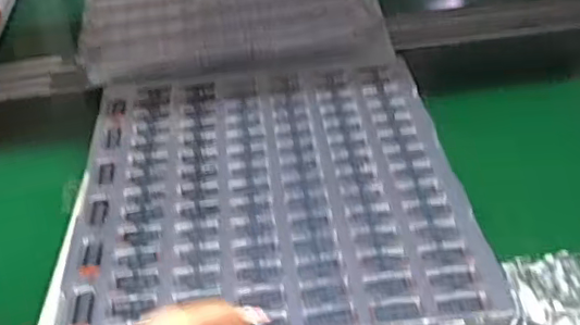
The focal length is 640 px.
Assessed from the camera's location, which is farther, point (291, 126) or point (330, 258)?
point (291, 126)

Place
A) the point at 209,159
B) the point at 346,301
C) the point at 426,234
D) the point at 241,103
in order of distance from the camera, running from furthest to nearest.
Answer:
the point at 241,103 > the point at 209,159 > the point at 426,234 > the point at 346,301

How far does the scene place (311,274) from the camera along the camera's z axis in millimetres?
592

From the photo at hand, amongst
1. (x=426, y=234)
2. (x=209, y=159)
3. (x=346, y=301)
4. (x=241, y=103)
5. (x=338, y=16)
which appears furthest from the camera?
(x=338, y=16)

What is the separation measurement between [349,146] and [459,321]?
24.1 cm

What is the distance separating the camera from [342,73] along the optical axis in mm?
829

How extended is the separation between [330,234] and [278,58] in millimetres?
309

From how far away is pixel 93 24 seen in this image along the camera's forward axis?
0.955m

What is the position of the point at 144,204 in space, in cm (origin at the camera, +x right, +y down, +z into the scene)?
(-15.3, 4.4, 66.4)

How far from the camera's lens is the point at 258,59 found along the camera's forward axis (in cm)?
85.1

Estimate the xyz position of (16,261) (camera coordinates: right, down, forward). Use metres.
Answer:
(-0.555, 0.200, 1.281)

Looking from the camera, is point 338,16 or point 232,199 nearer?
point 232,199

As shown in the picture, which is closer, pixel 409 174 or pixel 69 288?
pixel 69 288

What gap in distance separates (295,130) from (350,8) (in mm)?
282

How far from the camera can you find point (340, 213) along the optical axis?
2.126 feet

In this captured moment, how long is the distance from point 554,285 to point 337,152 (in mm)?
246

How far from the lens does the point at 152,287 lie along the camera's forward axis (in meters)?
0.582

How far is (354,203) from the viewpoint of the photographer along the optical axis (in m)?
0.658

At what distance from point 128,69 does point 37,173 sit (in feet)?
1.696

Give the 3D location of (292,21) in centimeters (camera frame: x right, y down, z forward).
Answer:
(0.2, -20.4, 91.5)

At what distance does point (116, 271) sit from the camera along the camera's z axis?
597 mm

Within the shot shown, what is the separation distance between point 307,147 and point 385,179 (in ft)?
0.323

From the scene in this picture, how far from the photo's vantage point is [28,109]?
1240 mm
